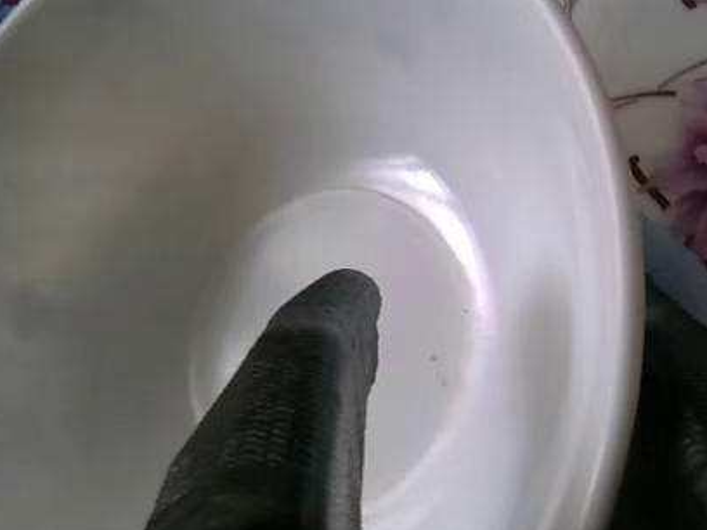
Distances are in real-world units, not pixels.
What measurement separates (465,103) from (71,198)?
0.279ft

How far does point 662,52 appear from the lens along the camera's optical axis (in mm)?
116

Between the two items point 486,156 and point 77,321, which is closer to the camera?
point 486,156

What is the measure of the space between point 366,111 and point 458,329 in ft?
0.145

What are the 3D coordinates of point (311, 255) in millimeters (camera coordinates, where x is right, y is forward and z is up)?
(-9, 149, 2)

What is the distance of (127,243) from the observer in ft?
0.505

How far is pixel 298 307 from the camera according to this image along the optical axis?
0.285 feet

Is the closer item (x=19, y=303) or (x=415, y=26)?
(x=415, y=26)

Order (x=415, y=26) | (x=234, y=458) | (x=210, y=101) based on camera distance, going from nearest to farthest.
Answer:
(x=234, y=458)
(x=415, y=26)
(x=210, y=101)

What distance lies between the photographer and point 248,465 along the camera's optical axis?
0.061m

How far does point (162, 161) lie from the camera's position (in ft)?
0.492

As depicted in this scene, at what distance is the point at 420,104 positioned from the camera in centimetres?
12.2

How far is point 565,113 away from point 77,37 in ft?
0.325

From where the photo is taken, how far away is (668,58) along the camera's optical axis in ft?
0.380

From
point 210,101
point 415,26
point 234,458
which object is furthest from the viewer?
point 210,101

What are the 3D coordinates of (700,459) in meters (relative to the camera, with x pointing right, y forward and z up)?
(0.031, 0.061, -0.017)

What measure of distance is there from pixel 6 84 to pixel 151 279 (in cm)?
4.8

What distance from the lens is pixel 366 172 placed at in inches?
5.51

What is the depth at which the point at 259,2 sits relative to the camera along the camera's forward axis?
4.95 inches

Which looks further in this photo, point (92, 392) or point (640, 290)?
point (92, 392)

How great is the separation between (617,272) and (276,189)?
3.86 inches

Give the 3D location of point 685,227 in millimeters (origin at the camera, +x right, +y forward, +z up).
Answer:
(54, 111, 6)

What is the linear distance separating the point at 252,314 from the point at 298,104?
46mm
